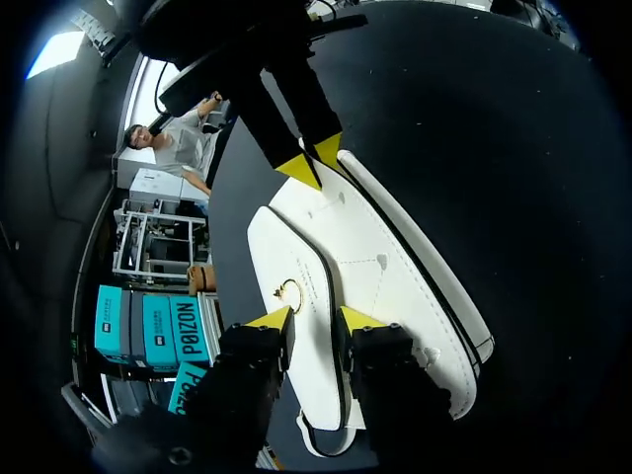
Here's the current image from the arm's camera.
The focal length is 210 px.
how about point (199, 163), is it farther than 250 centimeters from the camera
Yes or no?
No.
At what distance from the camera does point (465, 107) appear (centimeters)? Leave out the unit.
9.1
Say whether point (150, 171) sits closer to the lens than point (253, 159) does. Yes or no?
No.
